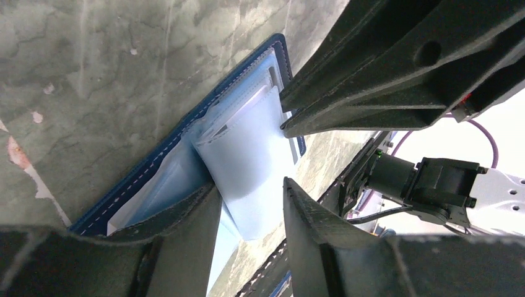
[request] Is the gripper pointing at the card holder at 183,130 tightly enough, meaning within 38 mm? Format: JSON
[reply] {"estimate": false}
